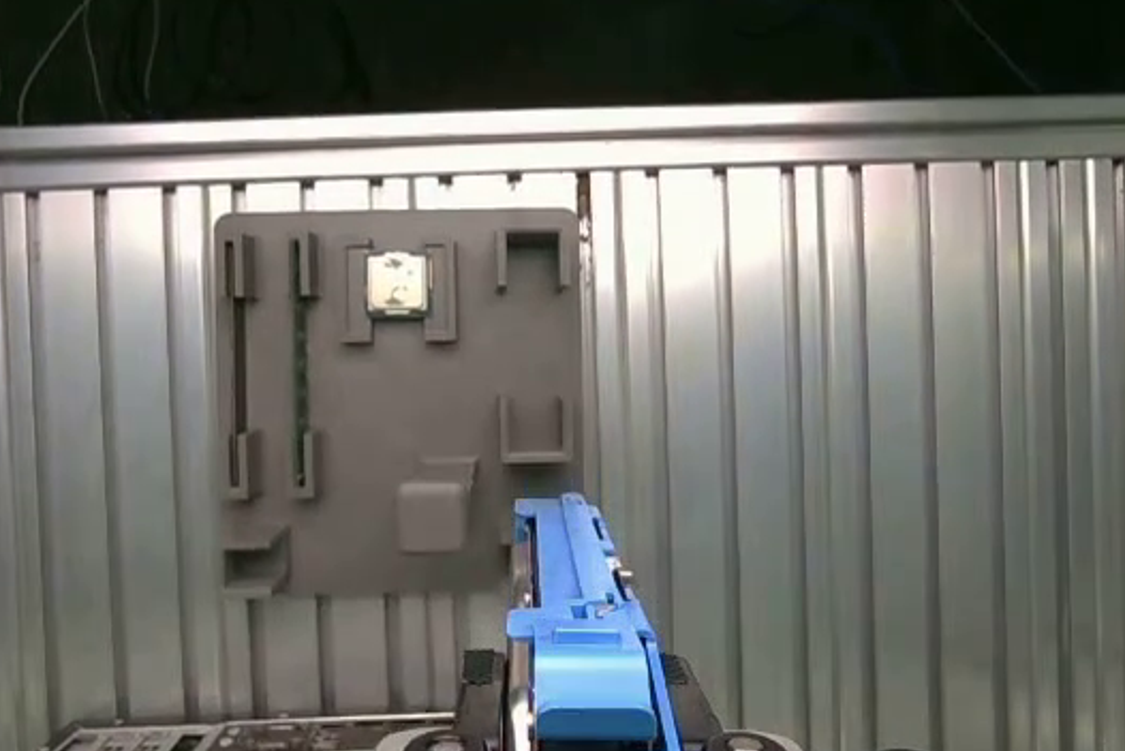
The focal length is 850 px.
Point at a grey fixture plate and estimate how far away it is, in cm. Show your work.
Pixel: (403, 414)
Edges: (396, 212), (396, 593)
Size in pixels = 593 - 212 = 381 px
Real size ≈ 21.8 cm
Distance = focal length · real size / size in pixels = 850 · 21.8 / 381 = 48.6 cm
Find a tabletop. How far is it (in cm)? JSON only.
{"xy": [912, 473], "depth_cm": 49.8}
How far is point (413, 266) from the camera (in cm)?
46.9
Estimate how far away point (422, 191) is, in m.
0.49
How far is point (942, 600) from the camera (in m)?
0.50
